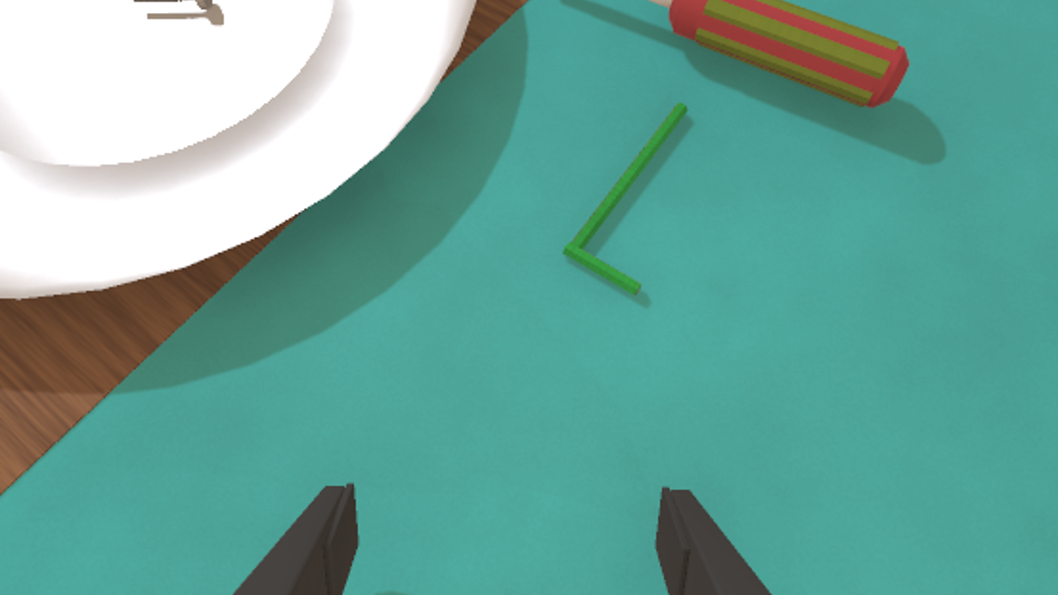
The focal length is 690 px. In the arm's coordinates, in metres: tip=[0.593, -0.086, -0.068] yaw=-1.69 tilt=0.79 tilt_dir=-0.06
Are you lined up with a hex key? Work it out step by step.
Hex key: at (613, 199)
Spot straight below the gripper: (511, 522)
Offset right in the image ≈ 0.026 m
Offset up in the image ≈ 0.081 m
Image right, in the arm's axes = (cos(yaw), sin(yaw)) = (cos(-1.69), sin(-1.69)) = (-0.119, -0.993)
Image up, in the arm's axes = (-sin(yaw), cos(yaw)) = (0.993, -0.119)
Move = offset right * image right + offset up * image up = 0.026 * (-0.119, -0.993) + 0.081 * (0.993, -0.119) = (0.077, -0.035) m
New position = tip + move = (0.593, -0.086) + (0.077, -0.035) = (0.670, -0.121) m
Length of the move = sqrt(0.077^2 + (-0.035)^2) = 0.085 m
Lined up (within 0.02 m)? 0.085 >= 0.02, so no
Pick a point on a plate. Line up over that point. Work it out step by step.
Plate: at (171, 94)
Spot straight below the gripper: (511, 522)
Offset right in the image ≈ -0.096 m
Offset up in the image ≈ 0.115 m
Image right, in the arm's axes = (cos(yaw), sin(yaw)) = (cos(-1.69), sin(-1.69)) = (-0.119, -0.993)
Image up, in the arm's axes = (-sin(yaw), cos(yaw)) = (0.993, -0.119)
Move = offset right * image right + offset up * image up = -0.096 * (-0.119, -0.993) + 0.115 * (0.993, -0.119) = (0.126, 0.082) m
New position = tip + move = (0.593, -0.086) + (0.126, 0.082) = (0.719, -0.004) m
Length of the move = sqrt(0.126^2 + 0.082^2) = 0.150 m
Already lined up (within 0.02 m)? 0.150 >= 0.02, so no
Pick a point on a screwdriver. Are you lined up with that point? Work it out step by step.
Screwdriver: at (762, 31)
Spot straight below the gripper: (511, 522)
Offset right in the image ≈ 0.066 m
Offset up in the image ≈ 0.126 m
Image right, in the arm's axes = (cos(yaw), sin(yaw)) = (cos(-1.69), sin(-1.69)) = (-0.119, -0.993)
Image up, in the arm's axes = (-sin(yaw), cos(yaw)) = (0.993, -0.119)
Move = offset right * image right + offset up * image up = 0.066 * (-0.119, -0.993) + 0.126 * (0.993, -0.119) = (0.117, -0.081) m
New position = tip + move = (0.593, -0.086) + (0.117, -0.081) = (0.710, -0.167) m
Length of the move = sqrt(0.117^2 + (-0.081)^2) = 0.142 m
Lined up (within 0.02 m)? 0.142 >= 0.02, so no
